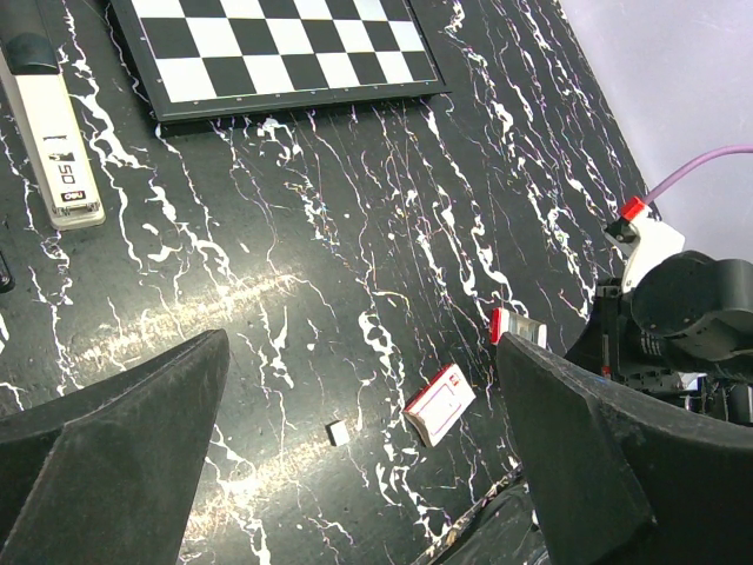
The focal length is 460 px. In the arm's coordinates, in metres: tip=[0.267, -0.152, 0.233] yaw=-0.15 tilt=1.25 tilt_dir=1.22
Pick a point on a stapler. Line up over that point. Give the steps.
Stapler: pixel (53, 131)
Spot straight below the gripper: (210, 393)
Error right in the picture ~ -0.120 m
Error up in the picture ~ 0.147 m
Picture right, in the arm's axes = (cos(yaw), sin(yaw)) = (cos(-0.15), sin(-0.15)) = (0.989, -0.149)
Picture up, in the arm's axes = (-sin(yaw), cos(yaw)) = (0.149, 0.989)
Move = error right * picture right + error up * picture up = -0.120 * (0.989, -0.149) + 0.147 * (0.149, 0.989) = (-0.097, 0.163) m
Goal = tip + move = (0.267, -0.152) + (-0.097, 0.163) = (0.170, 0.011) m
Length of the move = sqrt((-0.097)**2 + 0.163**2) = 0.190 m
Lined up to begin with (within 0.02 m)? 0.190 >= 0.02, so no
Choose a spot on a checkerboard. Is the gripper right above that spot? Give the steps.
Checkerboard: pixel (284, 48)
Spot straight below the gripper: (210, 393)
Error right in the picture ~ 0.024 m
Error up in the picture ~ 0.298 m
Picture right, in the arm's axes = (cos(yaw), sin(yaw)) = (cos(-0.15), sin(-0.15)) = (0.989, -0.149)
Picture up, in the arm's axes = (-sin(yaw), cos(yaw)) = (0.149, 0.989)
Move = error right * picture right + error up * picture up = 0.024 * (0.989, -0.149) + 0.298 * (0.149, 0.989) = (0.068, 0.291) m
Goal = tip + move = (0.267, -0.152) + (0.068, 0.291) = (0.335, 0.139) m
Length of the move = sqrt(0.068**2 + 0.291**2) = 0.299 m
Lined up (within 0.02 m)? 0.299 >= 0.02, so no
